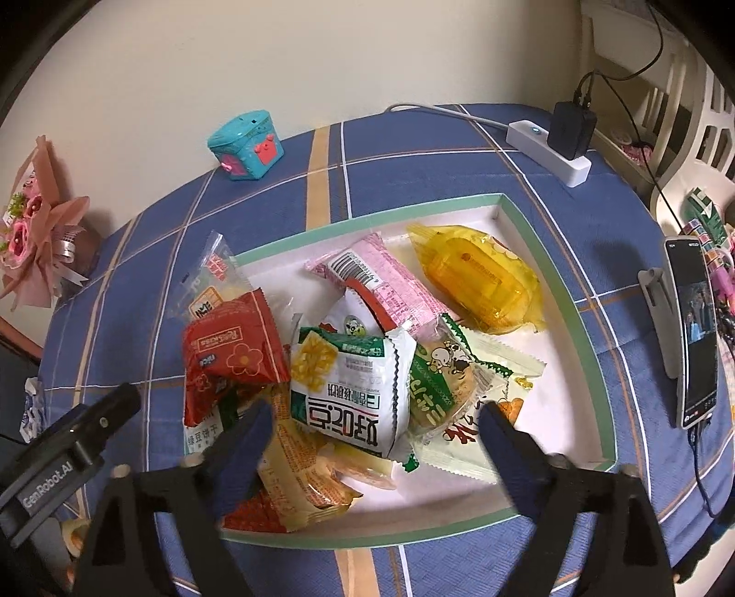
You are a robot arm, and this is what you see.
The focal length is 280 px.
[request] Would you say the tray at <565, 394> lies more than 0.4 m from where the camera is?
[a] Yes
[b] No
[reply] [b] No
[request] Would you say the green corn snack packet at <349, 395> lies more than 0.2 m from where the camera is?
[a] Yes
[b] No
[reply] [b] No
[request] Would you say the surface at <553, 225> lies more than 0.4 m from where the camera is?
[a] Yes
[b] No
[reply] [b] No
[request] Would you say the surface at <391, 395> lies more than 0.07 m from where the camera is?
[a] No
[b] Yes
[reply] [b] Yes
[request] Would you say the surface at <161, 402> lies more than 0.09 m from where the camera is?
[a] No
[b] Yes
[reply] [b] Yes
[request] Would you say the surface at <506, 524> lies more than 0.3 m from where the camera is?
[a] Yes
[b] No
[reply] [b] No
